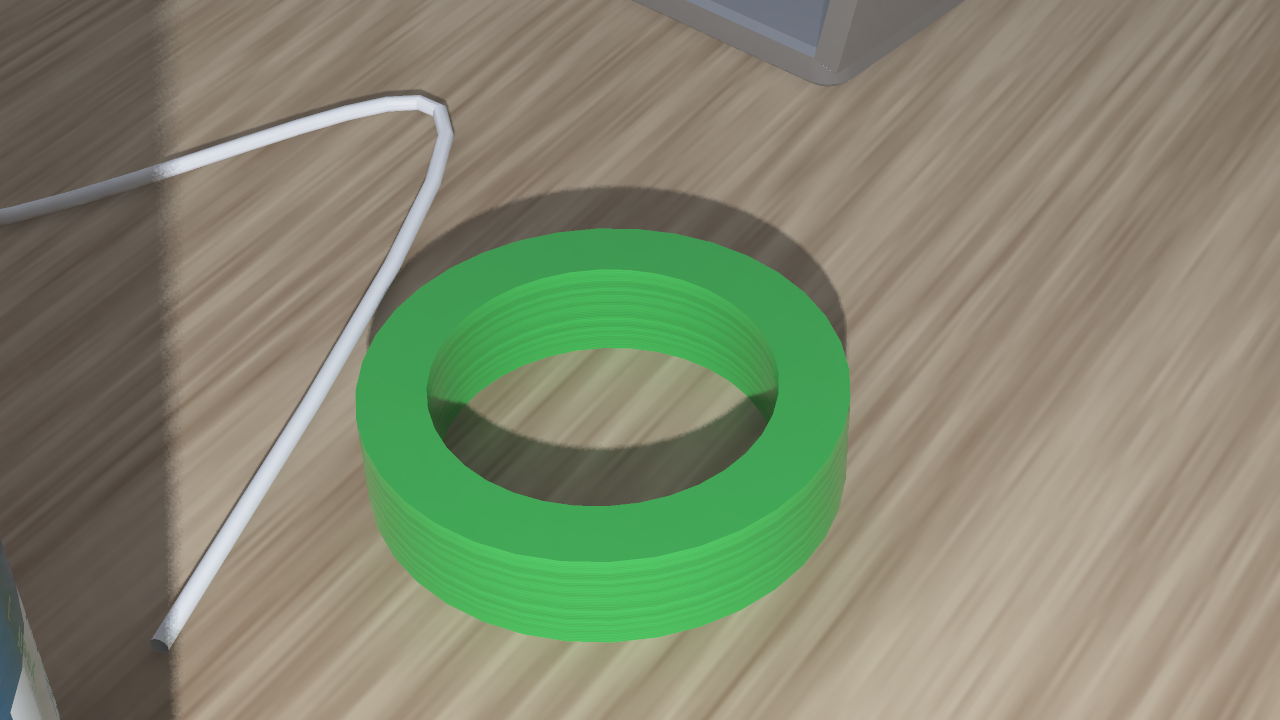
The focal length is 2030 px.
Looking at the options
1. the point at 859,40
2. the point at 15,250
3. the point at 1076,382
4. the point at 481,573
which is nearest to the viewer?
the point at 481,573

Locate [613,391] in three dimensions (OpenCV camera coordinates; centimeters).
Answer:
(-0.6, 0.7, 47.1)

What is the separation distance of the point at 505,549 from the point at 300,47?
234mm

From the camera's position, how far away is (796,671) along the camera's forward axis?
0.408m

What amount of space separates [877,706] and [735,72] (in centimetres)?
22.6

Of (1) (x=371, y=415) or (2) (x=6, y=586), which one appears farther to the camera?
(1) (x=371, y=415)

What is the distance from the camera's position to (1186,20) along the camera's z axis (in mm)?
583

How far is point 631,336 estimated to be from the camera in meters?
0.480

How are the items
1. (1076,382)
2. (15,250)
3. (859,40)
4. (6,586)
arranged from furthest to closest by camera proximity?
(859,40) → (15,250) → (1076,382) → (6,586)

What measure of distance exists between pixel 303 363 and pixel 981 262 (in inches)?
6.60

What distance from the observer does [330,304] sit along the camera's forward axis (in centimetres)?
49.8

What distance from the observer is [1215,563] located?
1.399 ft

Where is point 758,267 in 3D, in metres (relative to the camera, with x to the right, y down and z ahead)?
(0.027, -0.021, 0.466)

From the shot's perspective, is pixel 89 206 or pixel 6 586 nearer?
pixel 6 586

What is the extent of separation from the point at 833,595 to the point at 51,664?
0.528ft

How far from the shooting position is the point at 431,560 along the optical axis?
0.418 metres

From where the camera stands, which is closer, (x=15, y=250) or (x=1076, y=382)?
(x=1076, y=382)

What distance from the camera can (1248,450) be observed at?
17.77 inches

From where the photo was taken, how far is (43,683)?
0.274 m

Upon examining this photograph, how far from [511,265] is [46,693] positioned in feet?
0.693

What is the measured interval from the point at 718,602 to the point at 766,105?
18.6cm

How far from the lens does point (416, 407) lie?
1.422 ft

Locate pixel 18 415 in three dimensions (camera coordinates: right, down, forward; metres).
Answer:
(-0.144, 0.013, 0.470)
